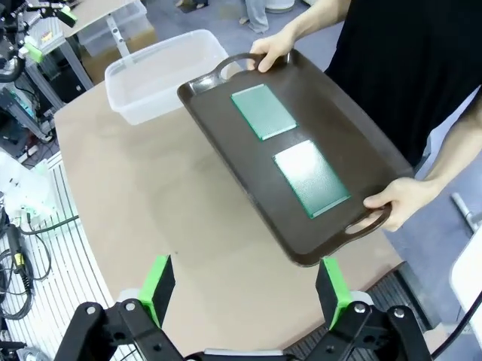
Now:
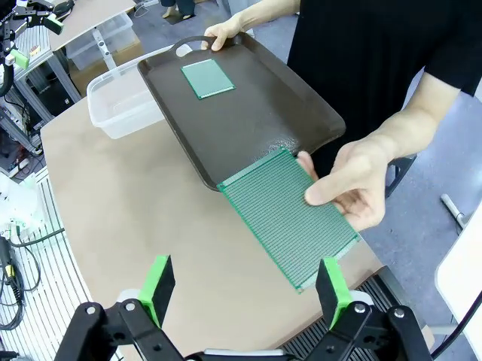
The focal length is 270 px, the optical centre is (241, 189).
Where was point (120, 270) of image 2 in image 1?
[137, 260]
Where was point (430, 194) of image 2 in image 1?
[441, 192]
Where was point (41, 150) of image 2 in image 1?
[50, 137]
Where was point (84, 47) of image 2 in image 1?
[97, 34]
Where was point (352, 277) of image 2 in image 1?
[373, 271]
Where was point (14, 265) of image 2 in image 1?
[24, 253]
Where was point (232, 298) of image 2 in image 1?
[253, 290]
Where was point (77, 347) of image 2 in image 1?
on the gripper
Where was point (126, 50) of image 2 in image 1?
[140, 38]
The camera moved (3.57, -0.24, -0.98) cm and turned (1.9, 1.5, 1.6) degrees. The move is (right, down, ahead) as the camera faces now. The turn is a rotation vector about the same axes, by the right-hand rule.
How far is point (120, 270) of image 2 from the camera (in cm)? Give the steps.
Match in image 1: (137, 260)
Lens distortion: too large to triangulate
Estimated depth ≈ 55.2 cm
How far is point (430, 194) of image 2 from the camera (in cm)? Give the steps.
Match in image 1: (441, 192)
Lens distortion: too large to triangulate
Estimated depth ≈ 156.1 cm
